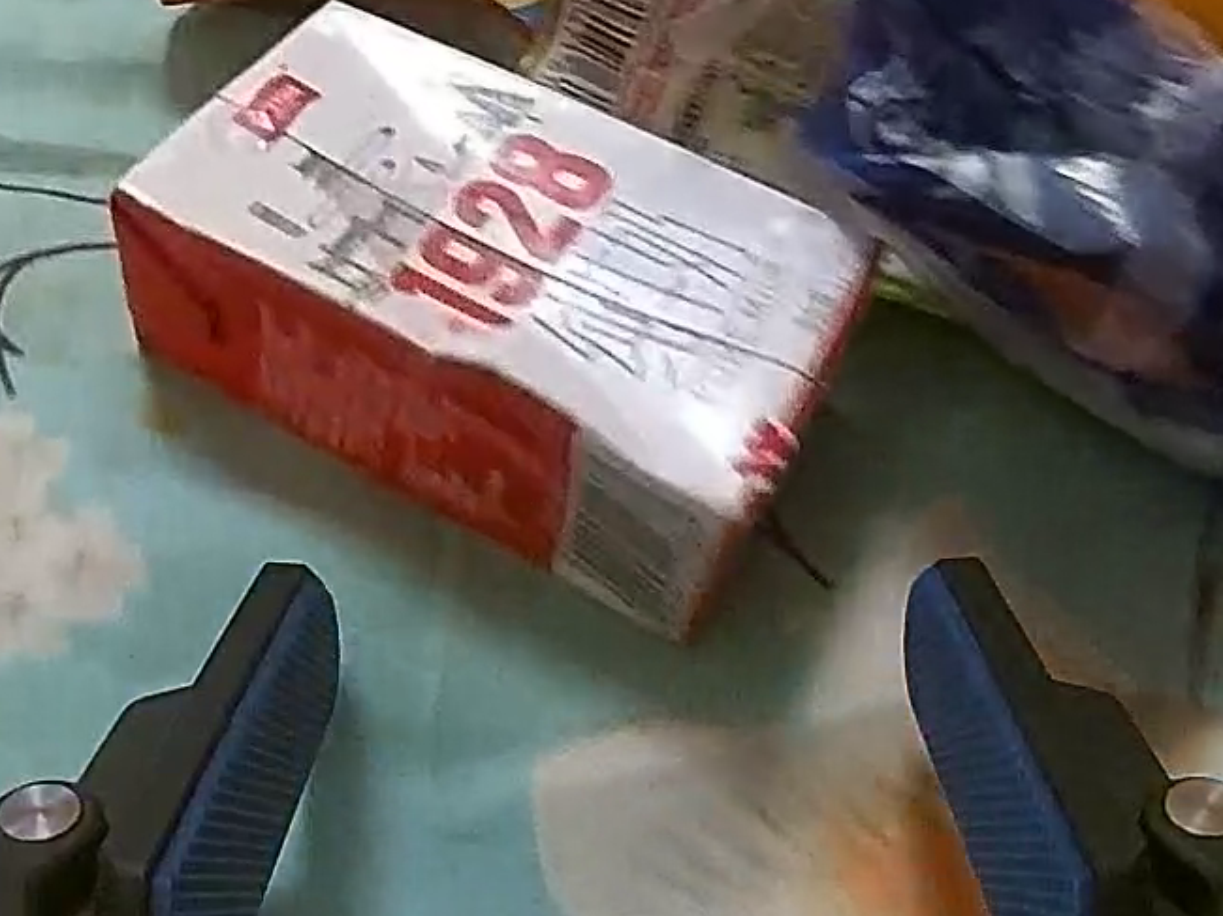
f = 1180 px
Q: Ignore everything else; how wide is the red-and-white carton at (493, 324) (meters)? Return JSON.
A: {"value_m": 0.057}
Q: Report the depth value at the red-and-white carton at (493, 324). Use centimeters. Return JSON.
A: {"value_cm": 13.4}
